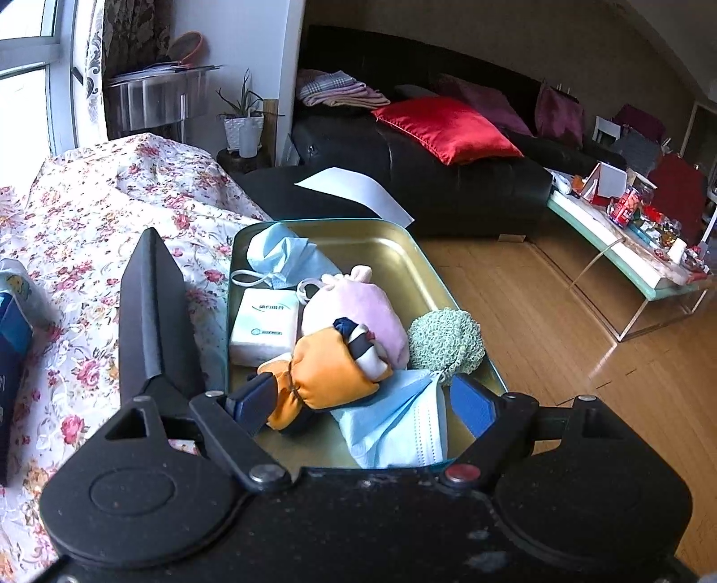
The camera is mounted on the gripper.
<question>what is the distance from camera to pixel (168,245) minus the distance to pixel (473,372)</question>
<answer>2.4 inches.</answer>
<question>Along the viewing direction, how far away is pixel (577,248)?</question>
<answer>53.5 inches.</answer>
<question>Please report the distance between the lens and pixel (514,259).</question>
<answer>46.4 inches.</answer>
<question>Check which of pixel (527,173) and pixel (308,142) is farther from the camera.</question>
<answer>Pixel (527,173).</answer>
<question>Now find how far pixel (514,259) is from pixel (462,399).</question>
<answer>47.1 inches.</answer>
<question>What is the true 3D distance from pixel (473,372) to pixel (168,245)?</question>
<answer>12.9 inches.</answer>
